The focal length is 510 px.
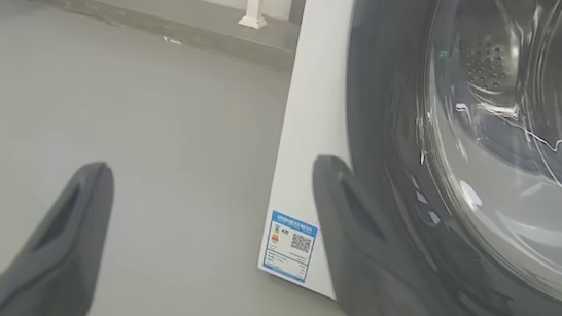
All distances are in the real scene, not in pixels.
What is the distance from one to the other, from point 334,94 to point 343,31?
0.245 ft

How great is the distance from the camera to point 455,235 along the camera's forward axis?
58.4 centimetres

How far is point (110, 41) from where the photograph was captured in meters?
1.391

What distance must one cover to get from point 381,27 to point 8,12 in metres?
1.362

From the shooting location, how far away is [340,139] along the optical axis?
23.57 inches

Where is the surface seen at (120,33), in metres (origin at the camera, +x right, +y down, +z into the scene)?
(-0.478, -0.369, 1.457)

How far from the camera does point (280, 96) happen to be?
126.6 centimetres

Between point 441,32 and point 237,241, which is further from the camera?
point 237,241

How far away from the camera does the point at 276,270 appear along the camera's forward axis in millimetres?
747

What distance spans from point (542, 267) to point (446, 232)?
0.113 meters

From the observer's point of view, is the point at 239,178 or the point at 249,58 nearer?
the point at 239,178

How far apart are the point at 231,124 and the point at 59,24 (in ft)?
2.322

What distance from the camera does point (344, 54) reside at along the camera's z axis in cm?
54.3

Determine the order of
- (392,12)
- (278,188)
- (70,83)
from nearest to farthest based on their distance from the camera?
(392,12) → (278,188) → (70,83)

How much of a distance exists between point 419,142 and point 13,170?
70.5 cm

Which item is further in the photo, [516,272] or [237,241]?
[237,241]

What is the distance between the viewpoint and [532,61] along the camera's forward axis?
1.727ft

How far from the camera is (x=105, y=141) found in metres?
0.999

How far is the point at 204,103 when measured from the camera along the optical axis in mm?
1178

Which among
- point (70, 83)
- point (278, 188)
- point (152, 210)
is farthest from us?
point (70, 83)

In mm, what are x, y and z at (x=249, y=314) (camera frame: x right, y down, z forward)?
(-44, 208, 722)

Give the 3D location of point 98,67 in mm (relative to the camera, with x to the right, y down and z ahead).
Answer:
(-467, -229, 1252)

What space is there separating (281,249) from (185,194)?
256 millimetres
